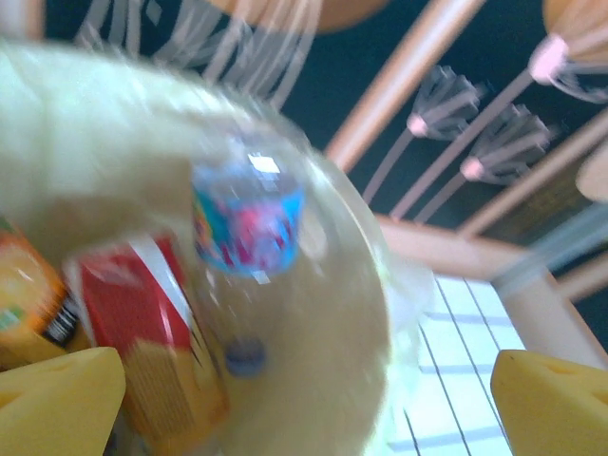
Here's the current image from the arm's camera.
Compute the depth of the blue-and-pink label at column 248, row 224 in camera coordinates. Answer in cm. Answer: 22 cm
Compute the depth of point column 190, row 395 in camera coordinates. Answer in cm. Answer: 23 cm
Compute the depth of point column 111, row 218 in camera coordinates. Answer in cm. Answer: 30 cm
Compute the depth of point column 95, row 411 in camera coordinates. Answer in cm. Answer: 8 cm
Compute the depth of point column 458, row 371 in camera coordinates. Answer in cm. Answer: 65 cm
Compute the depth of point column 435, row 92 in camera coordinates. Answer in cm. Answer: 44 cm
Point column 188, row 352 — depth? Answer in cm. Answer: 23 cm
